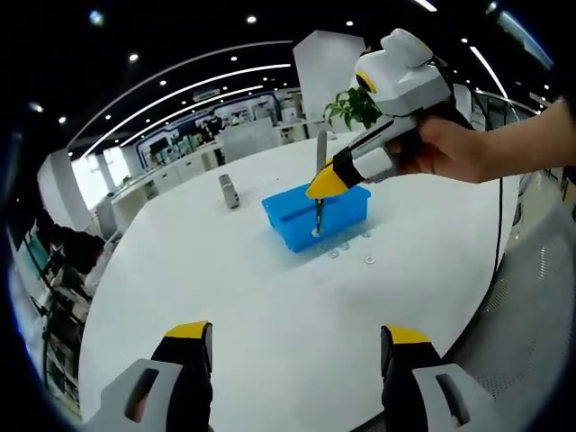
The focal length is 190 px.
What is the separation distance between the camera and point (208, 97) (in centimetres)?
359.7

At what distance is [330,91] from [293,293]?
130.93 inches

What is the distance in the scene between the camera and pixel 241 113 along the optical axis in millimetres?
4058

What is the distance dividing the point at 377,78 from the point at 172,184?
2733 millimetres

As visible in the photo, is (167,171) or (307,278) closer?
(307,278)

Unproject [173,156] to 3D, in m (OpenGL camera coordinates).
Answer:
(-3.207, 1.951, -3.825)

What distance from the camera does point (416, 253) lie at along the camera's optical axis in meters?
0.25

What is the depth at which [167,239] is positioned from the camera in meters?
0.43

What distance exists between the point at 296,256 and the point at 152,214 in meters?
0.71

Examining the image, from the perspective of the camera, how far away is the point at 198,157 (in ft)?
7.03

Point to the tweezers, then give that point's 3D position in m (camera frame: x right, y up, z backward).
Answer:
(321, 151), at (0.025, 0.083, -0.183)

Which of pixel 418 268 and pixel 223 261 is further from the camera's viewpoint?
pixel 223 261

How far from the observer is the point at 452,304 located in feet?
0.55

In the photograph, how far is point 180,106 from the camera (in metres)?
3.42

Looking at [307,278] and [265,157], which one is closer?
[307,278]

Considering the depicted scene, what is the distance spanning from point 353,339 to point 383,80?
0.25 metres

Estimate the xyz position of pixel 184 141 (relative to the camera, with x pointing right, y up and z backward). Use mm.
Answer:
(-2902, 2318, -3840)

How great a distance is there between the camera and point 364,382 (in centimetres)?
13.4
